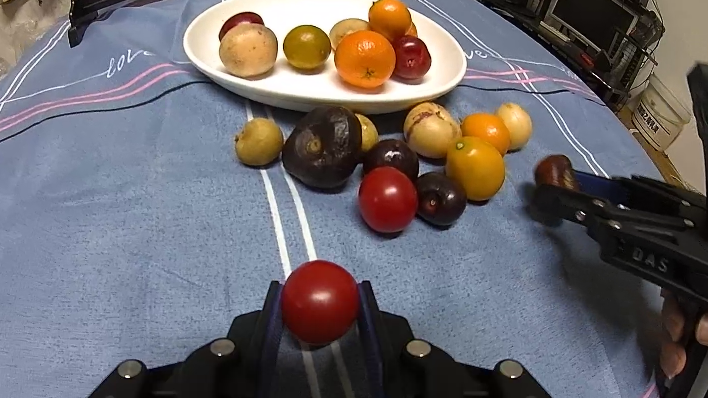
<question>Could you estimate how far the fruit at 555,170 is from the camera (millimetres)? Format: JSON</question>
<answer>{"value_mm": 155}</answer>
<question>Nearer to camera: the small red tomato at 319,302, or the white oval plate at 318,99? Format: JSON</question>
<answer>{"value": "small red tomato"}</answer>
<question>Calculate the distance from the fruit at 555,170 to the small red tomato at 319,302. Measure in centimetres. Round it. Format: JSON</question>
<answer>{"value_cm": 17}</answer>
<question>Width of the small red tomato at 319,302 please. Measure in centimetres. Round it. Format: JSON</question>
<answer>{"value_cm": 3}</answer>
